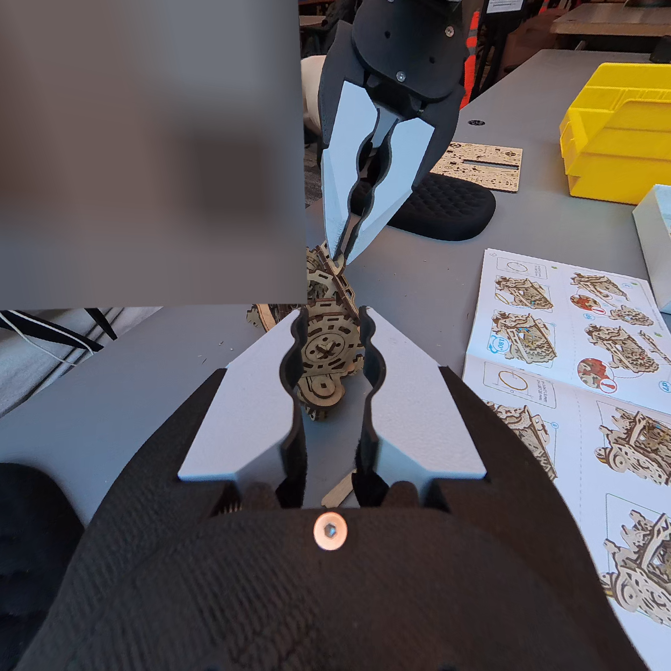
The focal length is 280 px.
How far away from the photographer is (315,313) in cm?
15.4

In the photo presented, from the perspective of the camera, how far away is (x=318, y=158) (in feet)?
0.757

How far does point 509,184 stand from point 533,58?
46.69 inches

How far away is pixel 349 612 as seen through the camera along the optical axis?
1.63 inches

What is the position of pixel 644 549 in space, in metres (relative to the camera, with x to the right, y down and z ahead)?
(0.154, 0.107, 0.140)

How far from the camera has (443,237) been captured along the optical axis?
317 mm

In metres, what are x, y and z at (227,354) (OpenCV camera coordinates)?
(-0.088, 0.016, 0.229)

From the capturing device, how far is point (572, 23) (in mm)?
1141

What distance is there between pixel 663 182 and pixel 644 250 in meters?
0.114

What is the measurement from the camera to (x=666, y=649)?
12.1 centimetres

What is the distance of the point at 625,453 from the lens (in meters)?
0.165

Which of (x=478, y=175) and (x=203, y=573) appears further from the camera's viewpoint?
(x=478, y=175)

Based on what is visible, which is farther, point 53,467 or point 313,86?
point 313,86

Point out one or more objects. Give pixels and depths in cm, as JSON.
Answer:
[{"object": "flat wooden sheet", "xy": [483, 165], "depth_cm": 43.8}, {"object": "small flat wooden stick", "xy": [337, 492], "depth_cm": 16.2}, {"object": "wooden model", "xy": [328, 348], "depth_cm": 15.6}, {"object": "picture booklet", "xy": [566, 363], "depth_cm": 20.7}, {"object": "grey table", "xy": [417, 290], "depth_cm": 27.0}]

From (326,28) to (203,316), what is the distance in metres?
2.428

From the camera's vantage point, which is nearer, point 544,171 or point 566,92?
point 544,171

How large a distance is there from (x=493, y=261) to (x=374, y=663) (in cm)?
32.2

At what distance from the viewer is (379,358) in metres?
0.099
